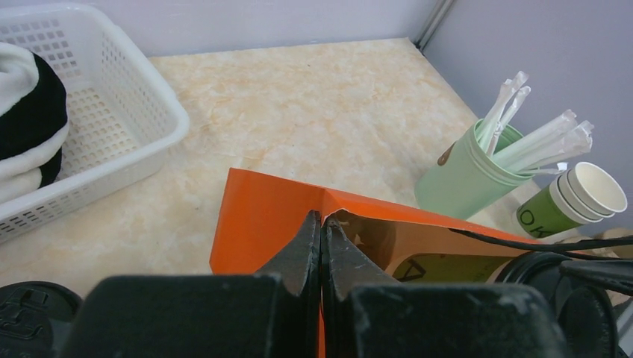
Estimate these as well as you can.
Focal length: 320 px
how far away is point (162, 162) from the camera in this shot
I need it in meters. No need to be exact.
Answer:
0.42 metres
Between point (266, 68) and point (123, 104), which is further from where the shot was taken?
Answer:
point (266, 68)
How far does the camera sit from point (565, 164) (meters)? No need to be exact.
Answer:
0.40 metres
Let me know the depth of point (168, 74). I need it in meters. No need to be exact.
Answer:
0.54 metres
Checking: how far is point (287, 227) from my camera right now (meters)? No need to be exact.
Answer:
0.18 metres
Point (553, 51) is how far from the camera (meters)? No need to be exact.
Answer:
0.65 metres
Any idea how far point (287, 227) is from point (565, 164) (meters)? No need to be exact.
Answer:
0.39 metres
